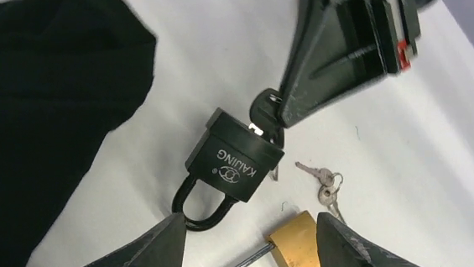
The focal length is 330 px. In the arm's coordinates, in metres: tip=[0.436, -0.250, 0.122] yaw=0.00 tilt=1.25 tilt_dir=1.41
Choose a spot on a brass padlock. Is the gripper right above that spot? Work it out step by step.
Brass padlock: pixel (296, 253)
Where the gripper would land: (186, 246)
Error right in the picture: about 0.087 m
Error up in the picture: about -0.003 m
Picture right, in the arm's axes = (cos(yaw), sin(yaw)) = (cos(0.00), sin(0.00)) = (1.000, 0.000)
Picture up, in the arm's axes = (-sin(yaw), cos(yaw)) = (0.000, 1.000)
Move = error right * picture right + error up * picture up = 0.087 * (1.000, 0.000) + (-0.003) * (0.000, 1.000) = (0.087, -0.003) m
Target = tip + move = (0.436, -0.250) + (0.087, -0.003) = (0.523, -0.253) m
Distance to move = sqrt(0.087^2 + (-0.003)^2) = 0.087 m
Lined up (within 0.02 m)? 0.087 >= 0.02, so no
